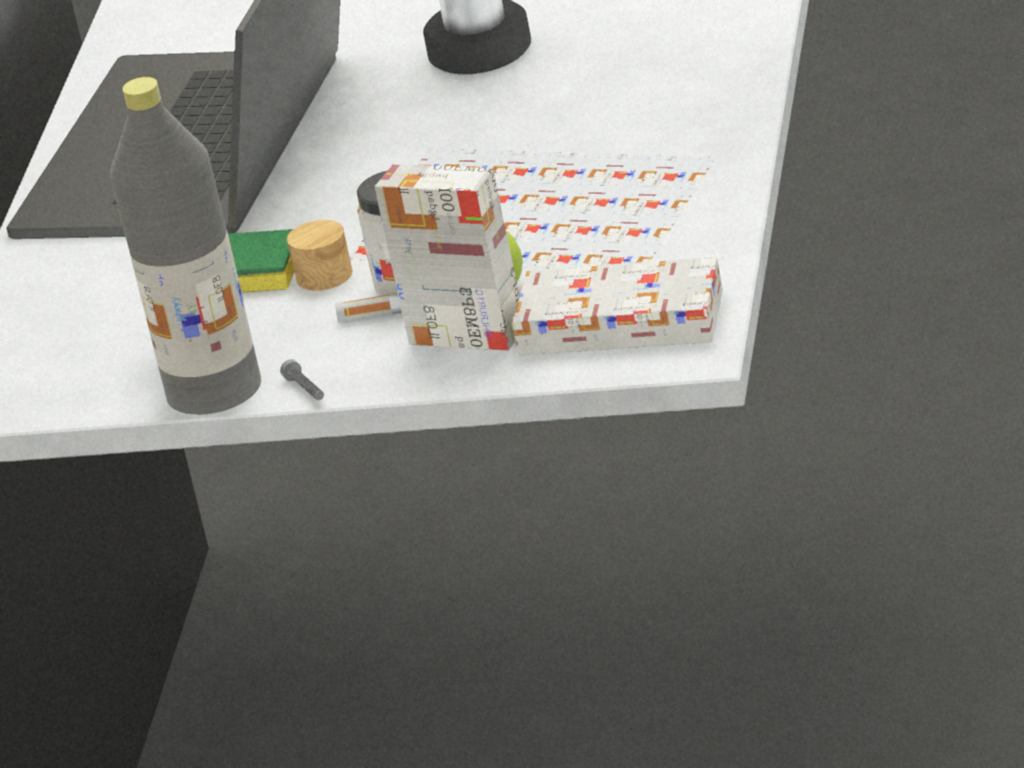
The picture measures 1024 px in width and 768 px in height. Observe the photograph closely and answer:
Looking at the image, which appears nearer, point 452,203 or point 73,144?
point 452,203

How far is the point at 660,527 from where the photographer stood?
5064 millimetres

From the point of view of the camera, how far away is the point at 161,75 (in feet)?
14.841

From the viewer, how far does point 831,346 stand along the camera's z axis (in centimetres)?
533.3

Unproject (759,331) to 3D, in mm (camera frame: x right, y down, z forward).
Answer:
(300, -64, 5391)

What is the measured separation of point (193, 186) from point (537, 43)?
70.2 centimetres

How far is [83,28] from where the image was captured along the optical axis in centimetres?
643.1

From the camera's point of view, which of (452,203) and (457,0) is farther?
(457,0)

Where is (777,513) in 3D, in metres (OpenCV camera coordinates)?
(0.301, 0.147, 5.047)

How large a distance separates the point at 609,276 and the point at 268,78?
0.459 metres

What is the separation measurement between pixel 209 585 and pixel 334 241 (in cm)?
110.4

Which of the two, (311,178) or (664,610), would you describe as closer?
(311,178)

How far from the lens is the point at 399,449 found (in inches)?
208.82

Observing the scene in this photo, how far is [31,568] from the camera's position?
453.2 cm

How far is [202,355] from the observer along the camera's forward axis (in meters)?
3.931

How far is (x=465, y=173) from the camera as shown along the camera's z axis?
3.910 meters

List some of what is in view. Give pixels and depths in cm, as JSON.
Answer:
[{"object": "bolt", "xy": [296, 374], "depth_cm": 396.9}]

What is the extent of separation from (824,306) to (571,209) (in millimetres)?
1294
